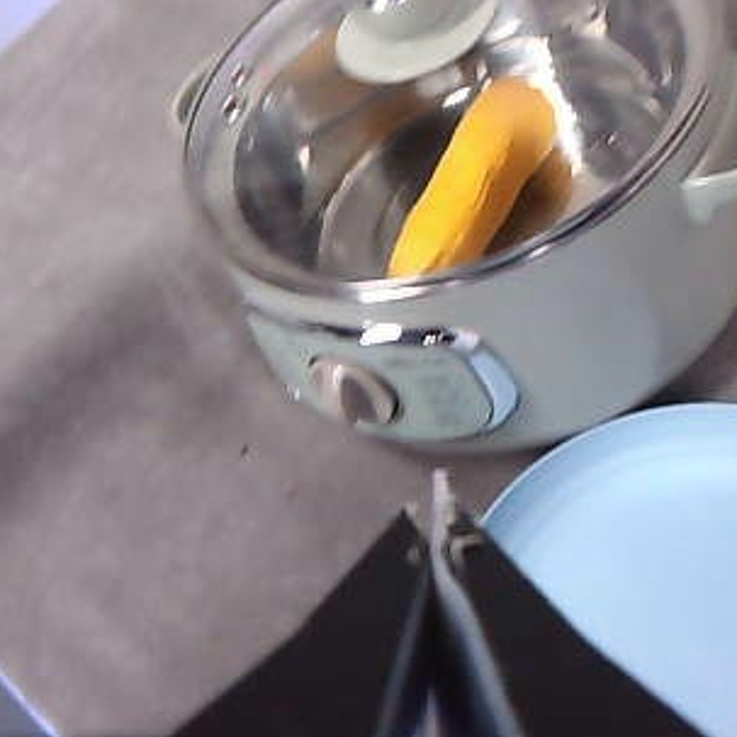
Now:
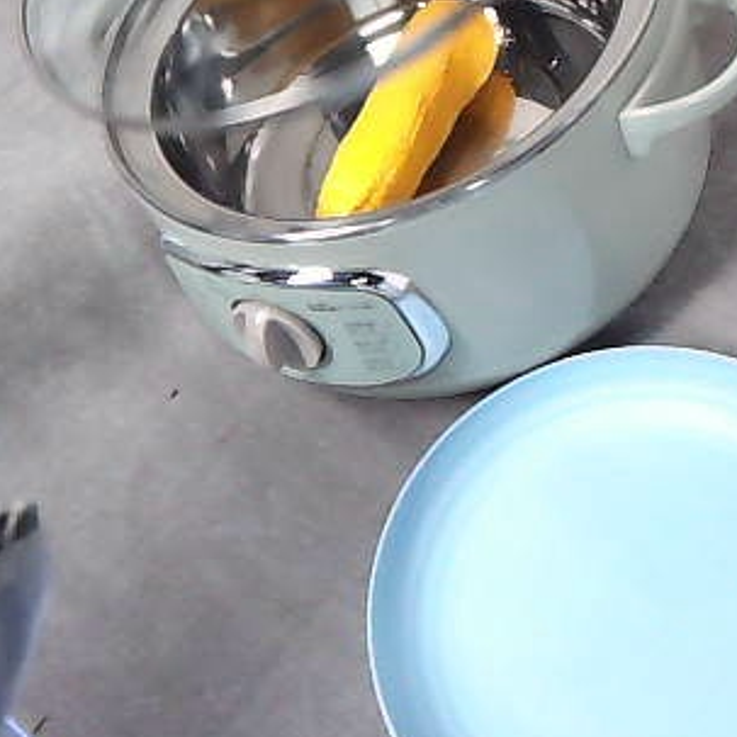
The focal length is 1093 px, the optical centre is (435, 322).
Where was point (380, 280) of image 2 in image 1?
[452, 338]
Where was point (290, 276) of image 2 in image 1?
[365, 333]
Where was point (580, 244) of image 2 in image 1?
[643, 304]
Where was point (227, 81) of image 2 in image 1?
[303, 152]
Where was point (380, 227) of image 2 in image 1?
[451, 287]
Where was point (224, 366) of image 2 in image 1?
[293, 424]
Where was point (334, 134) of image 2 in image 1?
[403, 203]
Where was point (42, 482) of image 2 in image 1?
[117, 536]
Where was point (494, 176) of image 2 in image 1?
[561, 240]
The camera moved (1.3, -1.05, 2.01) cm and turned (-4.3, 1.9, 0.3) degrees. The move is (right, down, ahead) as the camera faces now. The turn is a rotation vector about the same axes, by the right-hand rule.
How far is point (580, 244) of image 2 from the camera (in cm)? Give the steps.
Same point in image 1: (643, 304)
Lens distortion: small
Without the rotation = (643, 304) rotated by (4.3, -1.9, -0.3) degrees = (606, 221)
Parallax in x = 606 - 580 = 26 px
Pixels from centre = 606 - 435 = 171 px
Depth = (focal length * move right - pixels from centre * move ahead) / parallax = (1093 * 1.3 - 171 * 2.01) / 26 = (1420.9 - 343.71) / 26 = 1077.19 / 26 = 41.4 cm
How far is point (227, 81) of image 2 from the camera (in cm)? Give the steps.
Same point in image 1: (303, 152)
Lens distortion: small
Without the rotation = (303, 152) rotated by (4.3, -1.9, -0.3) degrees = (263, 67)
Parallax in x = 263 - 227 = 36 px
Pixels from centre = 263 - 435 = -172 px
Depth = (focal length * move right - pixels from centre * move ahead) / parallax = (1093 * 1.3 - (-172) * 2.01) / 36 = (1420.9 - (-345.72)) / 36 = 1766.62 / 36 = 49.1 cm
